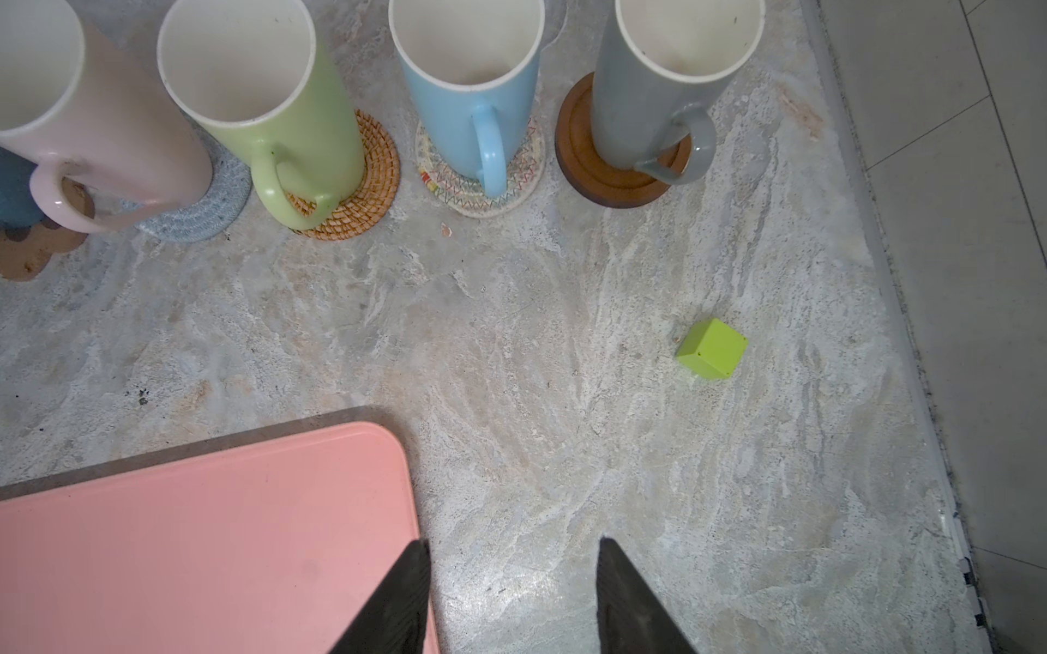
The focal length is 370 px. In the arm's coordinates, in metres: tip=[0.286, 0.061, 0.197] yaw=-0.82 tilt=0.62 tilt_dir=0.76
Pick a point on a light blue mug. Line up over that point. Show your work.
Light blue mug: at (467, 44)
Where the gripper would land: (509, 458)
Gap right in the picture ≈ -0.030 m
Gap up in the picture ≈ 0.254 m
Picture right, in the arm's axes = (cos(yaw), sin(yaw)) = (cos(-0.82), sin(-0.82)) = (0.682, -0.731)
Picture up, in the arm's axes = (-sin(yaw), cos(yaw)) = (0.731, 0.682)
Move = gap right × picture right + gap up × picture up = -0.030 × (0.682, -0.731) + 0.254 × (0.731, 0.682) = (0.165, 0.195) m
Target = tip + move = (0.286, 0.061) + (0.165, 0.195) = (0.451, 0.256) m
Length of the move = √(0.165² + 0.195²) = 0.255 m
Lined up before the move (within 0.02 m)? 0.255 ≥ 0.02, so no
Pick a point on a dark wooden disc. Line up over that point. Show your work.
Dark wooden disc: at (616, 187)
Where the gripper would land: (509, 458)
Gap right in the picture ≈ 0.083 m
Gap up in the picture ≈ 0.199 m
Picture right, in the arm's axes = (cos(yaw), sin(yaw)) = (cos(-0.82), sin(-0.82)) = (0.682, -0.731)
Picture up, in the arm's axes = (-sin(yaw), cos(yaw)) = (0.731, 0.682)
Move = gap right × picture right + gap up × picture up = 0.083 × (0.682, -0.731) + 0.199 × (0.731, 0.682) = (0.202, 0.075) m
Target = tip + move = (0.286, 0.061) + (0.202, 0.075) = (0.488, 0.136) m
Length of the move = √(0.202² + 0.075²) = 0.215 m
Lined up before the move (within 0.02 m)? 0.215 ≥ 0.02, so no
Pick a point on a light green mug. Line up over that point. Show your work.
Light green mug: at (248, 73)
Where the gripper would land: (509, 458)
Gap right in the picture ≈ -0.164 m
Gap up in the picture ≈ 0.226 m
Picture right, in the arm's axes = (cos(yaw), sin(yaw)) = (cos(-0.82), sin(-0.82)) = (0.682, -0.731)
Picture up, in the arm's axes = (-sin(yaw), cos(yaw)) = (0.731, 0.682)
Move = gap right × picture right + gap up × picture up = -0.164 × (0.682, -0.731) + 0.226 × (0.731, 0.682) = (0.053, 0.274) m
Target = tip + move = (0.286, 0.061) + (0.053, 0.274) = (0.339, 0.335) m
Length of the move = √(0.053² + 0.274²) = 0.279 m
Lined up before the move (within 0.02 m)? 0.279 ≥ 0.02, so no
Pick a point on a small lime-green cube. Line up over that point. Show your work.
Small lime-green cube: at (710, 350)
Where the gripper would land: (509, 458)
Gap right in the picture ≈ 0.142 m
Gap up in the picture ≈ 0.075 m
Picture right, in the arm's axes = (cos(yaw), sin(yaw)) = (cos(-0.82), sin(-0.82)) = (0.682, -0.731)
Picture up, in the arm's axes = (-sin(yaw), cos(yaw)) = (0.731, 0.682)
Move = gap right × picture right + gap up × picture up = 0.142 × (0.682, -0.731) + 0.075 × (0.731, 0.682) = (0.152, -0.053) m
Target = tip + move = (0.286, 0.061) + (0.152, -0.053) = (0.438, 0.008) m
Length of the move = √(0.152² + (-0.053)²) = 0.161 m
Lined up before the move (within 0.02 m)? 0.161 ≥ 0.02, so no
